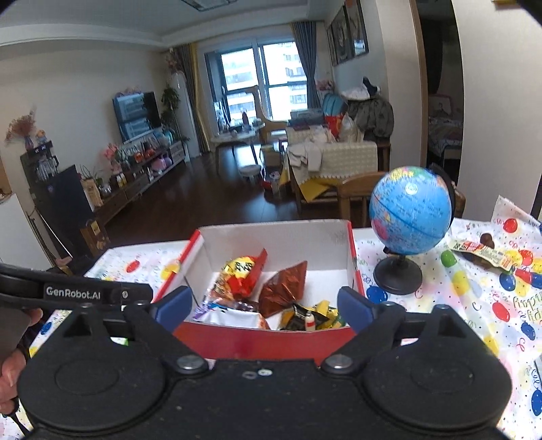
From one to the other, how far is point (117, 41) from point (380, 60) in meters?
3.42

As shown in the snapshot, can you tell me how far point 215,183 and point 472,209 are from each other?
2.85 metres

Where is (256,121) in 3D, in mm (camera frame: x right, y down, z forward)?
(-148, -1822, 3937)

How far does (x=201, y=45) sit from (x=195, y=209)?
356.7 cm

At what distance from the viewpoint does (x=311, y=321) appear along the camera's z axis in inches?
11.24

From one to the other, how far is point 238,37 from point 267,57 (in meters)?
0.69

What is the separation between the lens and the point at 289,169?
202.4cm

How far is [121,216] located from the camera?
275.0cm

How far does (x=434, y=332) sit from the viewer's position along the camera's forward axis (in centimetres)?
6.5

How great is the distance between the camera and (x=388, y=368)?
5.0 centimetres

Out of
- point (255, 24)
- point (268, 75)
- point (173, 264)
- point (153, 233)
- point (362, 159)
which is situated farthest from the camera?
point (268, 75)

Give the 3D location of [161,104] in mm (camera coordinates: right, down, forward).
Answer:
(-1860, -2253, 3827)

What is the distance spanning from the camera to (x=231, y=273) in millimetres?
423

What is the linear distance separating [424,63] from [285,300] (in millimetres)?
2089

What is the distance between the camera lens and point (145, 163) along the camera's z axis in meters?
3.21

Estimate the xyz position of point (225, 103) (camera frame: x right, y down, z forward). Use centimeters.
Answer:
(-79.3, -250.4, 448.3)

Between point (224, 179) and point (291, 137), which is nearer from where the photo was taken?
point (291, 137)

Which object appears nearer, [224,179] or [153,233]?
[153,233]

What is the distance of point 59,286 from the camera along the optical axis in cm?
10.3

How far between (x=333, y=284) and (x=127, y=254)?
54.8cm

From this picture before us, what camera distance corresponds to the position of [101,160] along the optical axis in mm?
2624

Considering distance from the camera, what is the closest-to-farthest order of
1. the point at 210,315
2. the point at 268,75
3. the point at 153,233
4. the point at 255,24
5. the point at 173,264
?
the point at 210,315 → the point at 173,264 → the point at 153,233 → the point at 255,24 → the point at 268,75

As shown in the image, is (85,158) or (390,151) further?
(85,158)
